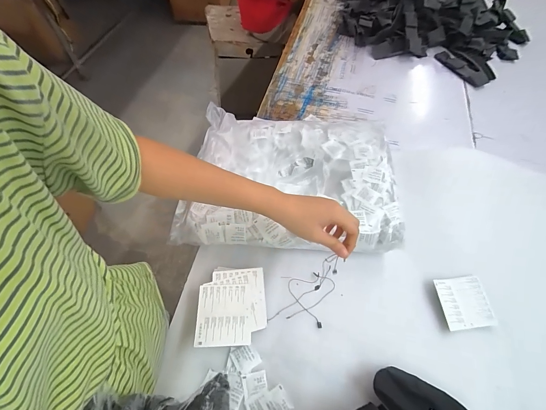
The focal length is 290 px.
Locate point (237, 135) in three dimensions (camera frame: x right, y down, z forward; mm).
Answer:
(-84, -165, 682)

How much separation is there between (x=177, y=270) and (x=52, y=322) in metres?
1.248

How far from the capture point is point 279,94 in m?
0.878

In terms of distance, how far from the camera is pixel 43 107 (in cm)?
19.6

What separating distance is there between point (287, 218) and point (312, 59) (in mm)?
807

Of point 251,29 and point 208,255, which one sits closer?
point 208,255

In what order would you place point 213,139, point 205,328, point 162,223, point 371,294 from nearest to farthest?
1. point 205,328
2. point 371,294
3. point 213,139
4. point 162,223

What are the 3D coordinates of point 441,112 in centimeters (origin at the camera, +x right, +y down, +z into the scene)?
(49.9, -27.2, 84.6)

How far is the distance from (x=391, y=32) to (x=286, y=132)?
0.662 meters

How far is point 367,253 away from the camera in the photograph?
57.6 cm

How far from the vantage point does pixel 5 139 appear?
17.9 cm

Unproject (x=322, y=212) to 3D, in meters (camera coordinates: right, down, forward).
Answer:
(0.066, 0.010, 0.378)

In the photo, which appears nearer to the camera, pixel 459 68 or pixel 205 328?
pixel 205 328

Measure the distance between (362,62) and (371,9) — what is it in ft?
0.900

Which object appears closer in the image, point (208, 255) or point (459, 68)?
point (208, 255)

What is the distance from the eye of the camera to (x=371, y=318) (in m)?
0.527

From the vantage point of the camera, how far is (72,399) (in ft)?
0.833

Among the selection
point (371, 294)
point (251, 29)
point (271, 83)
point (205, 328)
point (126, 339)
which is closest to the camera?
point (126, 339)

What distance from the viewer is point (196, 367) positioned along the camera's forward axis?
477mm

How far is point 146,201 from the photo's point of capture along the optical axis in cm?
148.2

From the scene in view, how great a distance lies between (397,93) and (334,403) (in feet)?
2.757

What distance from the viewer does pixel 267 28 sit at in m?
1.617

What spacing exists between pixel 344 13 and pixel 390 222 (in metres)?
0.988
